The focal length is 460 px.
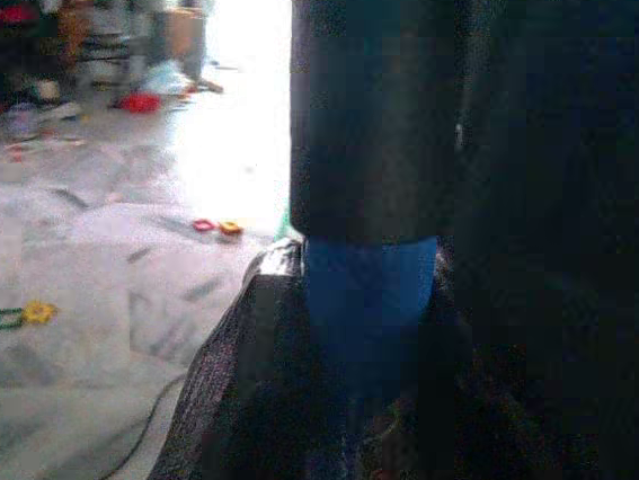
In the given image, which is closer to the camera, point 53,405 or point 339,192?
point 339,192

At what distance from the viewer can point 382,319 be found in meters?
0.065

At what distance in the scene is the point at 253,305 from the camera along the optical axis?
0.222 feet

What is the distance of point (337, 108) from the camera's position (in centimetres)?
5.7

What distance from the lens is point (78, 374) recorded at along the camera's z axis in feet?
3.322

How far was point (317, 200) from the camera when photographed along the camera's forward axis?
0.061 m

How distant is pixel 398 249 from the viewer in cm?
6.1

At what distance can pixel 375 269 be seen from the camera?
6.2 cm

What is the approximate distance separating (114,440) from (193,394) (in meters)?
1.000

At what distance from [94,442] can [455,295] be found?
3.353 ft

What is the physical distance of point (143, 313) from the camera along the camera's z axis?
1.215 metres

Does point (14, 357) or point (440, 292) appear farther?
point (14, 357)

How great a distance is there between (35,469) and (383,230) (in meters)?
1.035

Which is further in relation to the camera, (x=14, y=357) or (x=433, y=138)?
(x=14, y=357)

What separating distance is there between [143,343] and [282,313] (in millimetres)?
1171

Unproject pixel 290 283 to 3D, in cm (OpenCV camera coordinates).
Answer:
(-0.5, 0.7, 7.2)

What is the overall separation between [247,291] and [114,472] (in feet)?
3.178

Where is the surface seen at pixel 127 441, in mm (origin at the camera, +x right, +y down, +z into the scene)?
(-380, 398, 907)

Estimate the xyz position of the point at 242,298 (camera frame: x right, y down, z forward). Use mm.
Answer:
(-12, 9, 71)

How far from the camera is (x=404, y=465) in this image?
7.4cm
